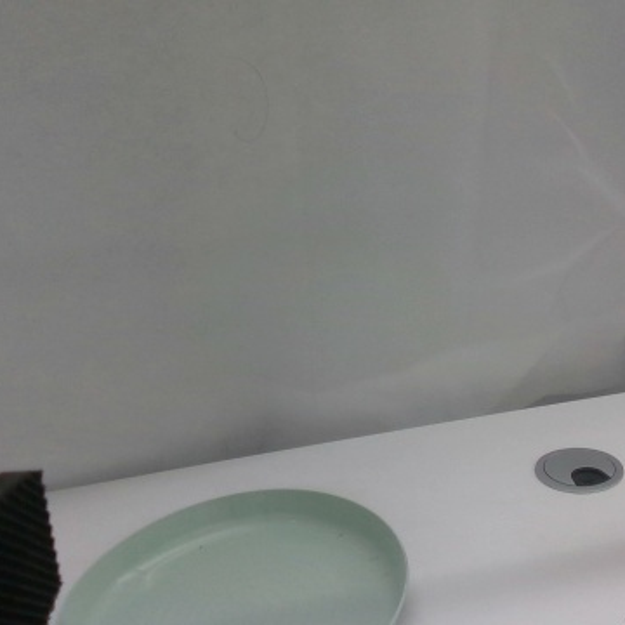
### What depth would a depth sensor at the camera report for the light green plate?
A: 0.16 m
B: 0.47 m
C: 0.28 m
B

